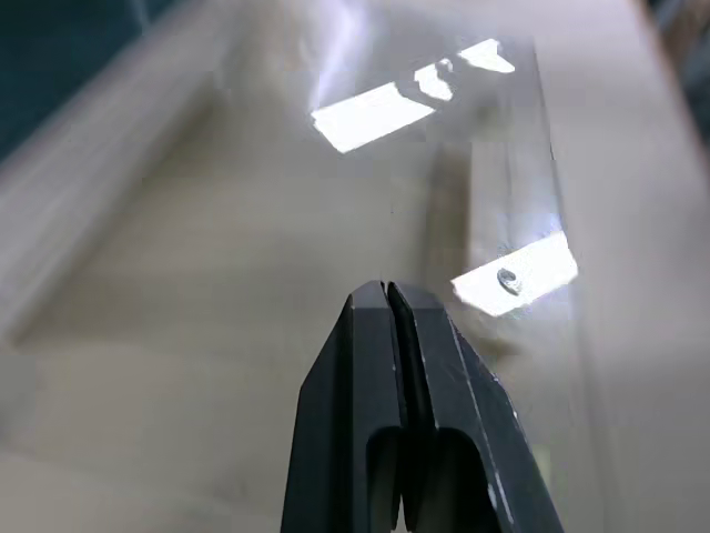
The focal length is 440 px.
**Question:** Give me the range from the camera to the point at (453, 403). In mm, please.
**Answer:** about 61mm

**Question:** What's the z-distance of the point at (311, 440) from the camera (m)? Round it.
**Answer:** about 0.06m

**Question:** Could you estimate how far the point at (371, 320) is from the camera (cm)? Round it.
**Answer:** about 7cm

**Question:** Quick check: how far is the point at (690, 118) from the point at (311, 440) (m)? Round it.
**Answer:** about 0.35m

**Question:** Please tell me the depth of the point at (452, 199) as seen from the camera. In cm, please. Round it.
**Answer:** about 19cm

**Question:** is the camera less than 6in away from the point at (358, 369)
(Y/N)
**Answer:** Y

